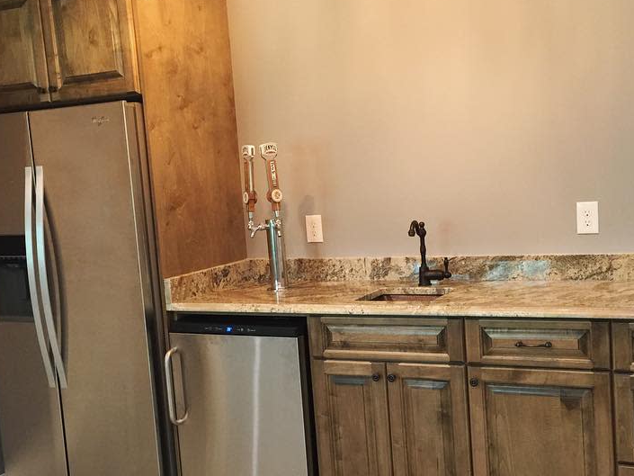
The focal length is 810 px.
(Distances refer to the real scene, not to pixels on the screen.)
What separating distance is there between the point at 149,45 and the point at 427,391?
168cm

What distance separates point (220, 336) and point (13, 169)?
1.12 meters

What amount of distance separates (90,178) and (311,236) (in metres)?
0.97

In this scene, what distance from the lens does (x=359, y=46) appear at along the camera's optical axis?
3.38 metres

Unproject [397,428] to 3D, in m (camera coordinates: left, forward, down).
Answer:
(-0.28, 2.80, 0.67)

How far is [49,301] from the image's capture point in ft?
10.8

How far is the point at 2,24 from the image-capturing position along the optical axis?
3.36m

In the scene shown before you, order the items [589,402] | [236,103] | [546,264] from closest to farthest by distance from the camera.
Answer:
[589,402] → [546,264] → [236,103]

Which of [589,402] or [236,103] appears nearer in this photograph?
[589,402]

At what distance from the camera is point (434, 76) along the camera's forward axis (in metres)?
3.25

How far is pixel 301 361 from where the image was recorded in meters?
2.92

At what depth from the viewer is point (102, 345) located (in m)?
3.25

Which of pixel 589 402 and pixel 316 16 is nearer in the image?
pixel 589 402

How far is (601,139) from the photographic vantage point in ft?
9.78

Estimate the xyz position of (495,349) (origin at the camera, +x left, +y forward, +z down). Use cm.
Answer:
(-58, 261, 36)

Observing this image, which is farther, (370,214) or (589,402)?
(370,214)

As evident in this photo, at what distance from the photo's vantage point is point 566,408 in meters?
2.52

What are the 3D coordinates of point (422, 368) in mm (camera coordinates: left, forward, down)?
(-359, 2727, 444)

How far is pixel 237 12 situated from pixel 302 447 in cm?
191

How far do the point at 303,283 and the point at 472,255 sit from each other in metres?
0.76

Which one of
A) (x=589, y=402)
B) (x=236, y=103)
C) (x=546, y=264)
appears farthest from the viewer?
(x=236, y=103)

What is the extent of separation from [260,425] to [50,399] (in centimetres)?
99

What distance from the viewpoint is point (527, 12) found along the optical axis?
10.0 ft
